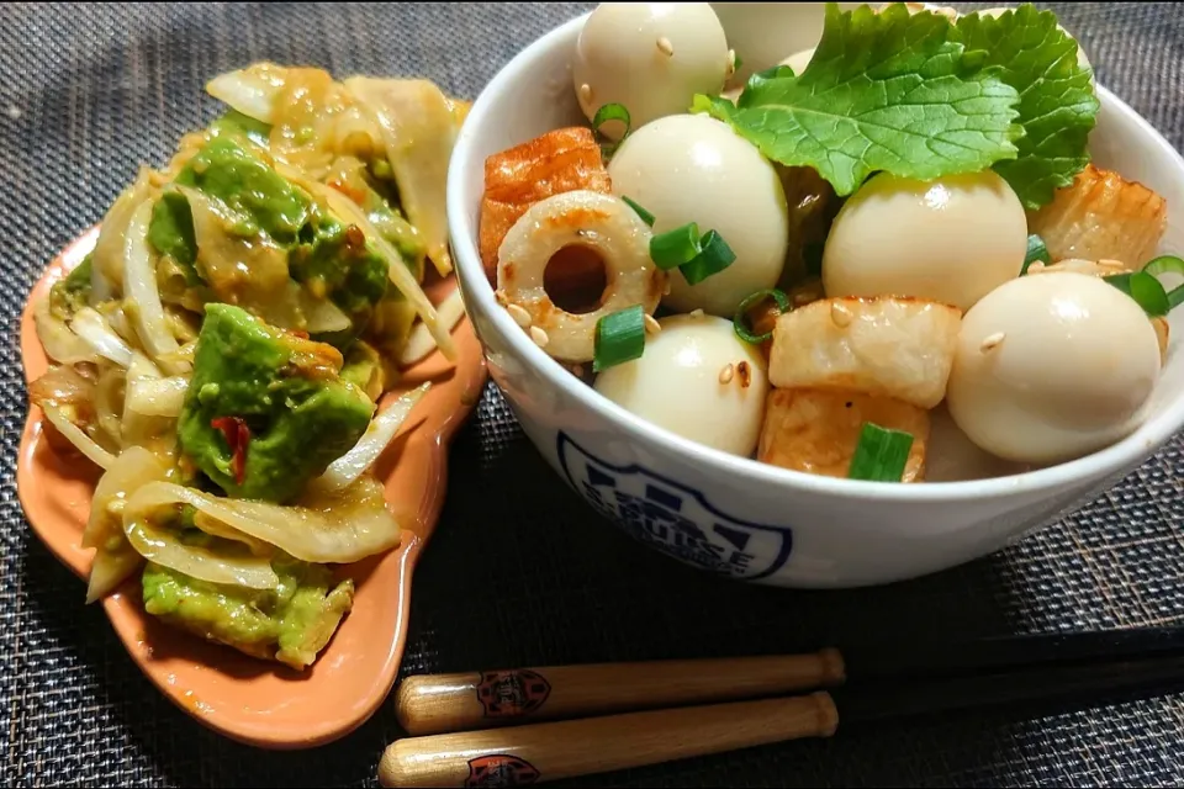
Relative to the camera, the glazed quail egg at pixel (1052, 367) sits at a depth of 17.4 cm.
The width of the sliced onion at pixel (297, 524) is 0.9 cm.
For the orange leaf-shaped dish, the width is 8.1 cm.
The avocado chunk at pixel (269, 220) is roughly 2.2 cm across.
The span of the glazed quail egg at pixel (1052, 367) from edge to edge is 2.5 cm.
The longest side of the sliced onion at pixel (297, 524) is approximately 4.2 cm.
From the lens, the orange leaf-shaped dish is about 20.7 cm away.
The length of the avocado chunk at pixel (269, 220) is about 4.0 cm.
